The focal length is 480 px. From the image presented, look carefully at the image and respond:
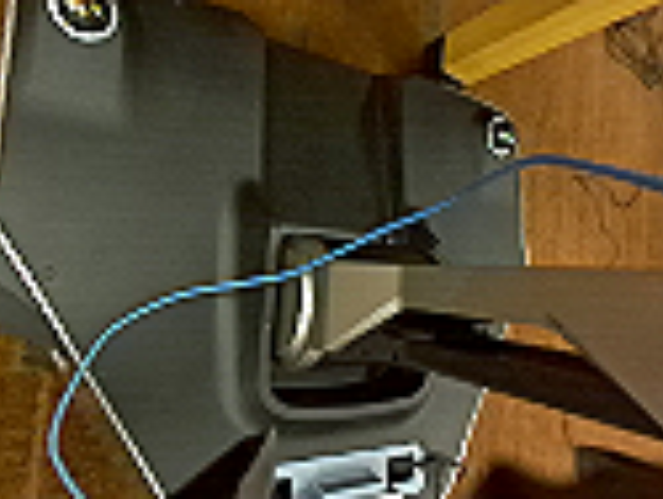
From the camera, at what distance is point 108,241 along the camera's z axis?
41.0 centimetres

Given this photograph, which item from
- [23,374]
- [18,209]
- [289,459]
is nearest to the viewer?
[18,209]

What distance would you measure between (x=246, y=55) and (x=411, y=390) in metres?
0.396

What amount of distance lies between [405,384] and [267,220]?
24.5 centimetres

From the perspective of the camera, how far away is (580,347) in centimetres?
22.1

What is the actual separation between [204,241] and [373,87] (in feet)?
1.094

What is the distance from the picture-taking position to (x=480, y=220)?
655 mm

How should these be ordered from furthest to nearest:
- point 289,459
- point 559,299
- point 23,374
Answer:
point 23,374, point 289,459, point 559,299

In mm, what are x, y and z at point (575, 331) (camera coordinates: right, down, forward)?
(115, 39, 224)

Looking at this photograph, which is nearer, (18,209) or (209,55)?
(18,209)

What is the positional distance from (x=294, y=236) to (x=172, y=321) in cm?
13.0

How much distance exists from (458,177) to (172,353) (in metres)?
0.424

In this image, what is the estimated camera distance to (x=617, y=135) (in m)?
1.366

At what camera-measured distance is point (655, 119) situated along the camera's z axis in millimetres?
1476

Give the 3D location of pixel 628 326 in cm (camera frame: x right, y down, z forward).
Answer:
(12.7, 3.3, 20.2)

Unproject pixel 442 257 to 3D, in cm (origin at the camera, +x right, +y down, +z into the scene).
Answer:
(14.2, 1.0, 60.9)

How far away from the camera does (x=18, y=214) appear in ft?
1.257

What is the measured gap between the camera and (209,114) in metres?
0.469

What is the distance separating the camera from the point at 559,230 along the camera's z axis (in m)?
1.228

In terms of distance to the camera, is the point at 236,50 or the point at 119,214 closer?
the point at 119,214

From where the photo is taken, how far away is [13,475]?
0.638 metres

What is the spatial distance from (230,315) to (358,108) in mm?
325

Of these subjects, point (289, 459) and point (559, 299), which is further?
point (289, 459)
